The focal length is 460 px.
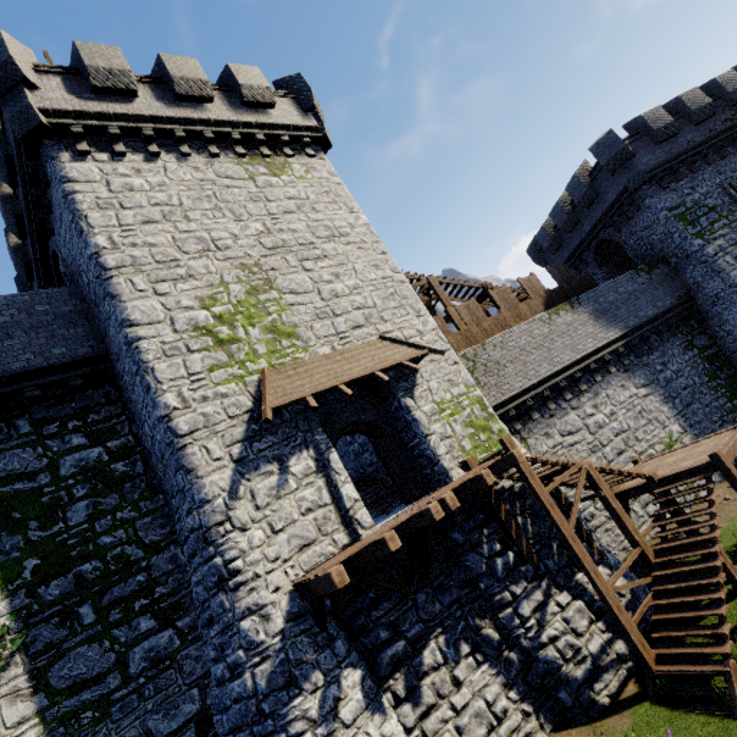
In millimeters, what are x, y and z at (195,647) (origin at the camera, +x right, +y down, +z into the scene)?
(-4218, 6742, 11300)

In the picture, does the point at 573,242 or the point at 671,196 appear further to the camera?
the point at 573,242

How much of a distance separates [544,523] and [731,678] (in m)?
5.11

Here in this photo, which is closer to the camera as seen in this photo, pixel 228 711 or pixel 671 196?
pixel 228 711

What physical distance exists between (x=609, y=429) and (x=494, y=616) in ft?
36.4

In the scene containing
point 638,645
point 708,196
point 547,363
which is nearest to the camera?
point 638,645

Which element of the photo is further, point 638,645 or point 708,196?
point 708,196

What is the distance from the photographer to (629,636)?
36.4 feet

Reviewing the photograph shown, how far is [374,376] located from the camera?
43.0 feet

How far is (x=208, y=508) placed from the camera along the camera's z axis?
400 inches

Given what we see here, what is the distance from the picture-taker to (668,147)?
23683mm

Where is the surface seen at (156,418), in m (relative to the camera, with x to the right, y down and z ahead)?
(-5.03, 1.16, 10.89)

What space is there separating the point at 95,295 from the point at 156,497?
5741 millimetres

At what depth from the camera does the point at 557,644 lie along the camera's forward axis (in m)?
11.7

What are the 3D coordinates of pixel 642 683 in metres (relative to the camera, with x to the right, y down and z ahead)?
(6.59, 7.55, 11.31)

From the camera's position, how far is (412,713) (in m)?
10.1

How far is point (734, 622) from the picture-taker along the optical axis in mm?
11396

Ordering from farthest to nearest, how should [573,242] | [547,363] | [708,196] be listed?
[573,242] → [708,196] → [547,363]

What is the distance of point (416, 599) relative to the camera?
11604 millimetres

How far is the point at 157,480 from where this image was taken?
41.1 feet

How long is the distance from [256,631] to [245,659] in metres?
0.52

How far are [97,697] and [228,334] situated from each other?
28.3ft

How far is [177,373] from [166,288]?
261cm
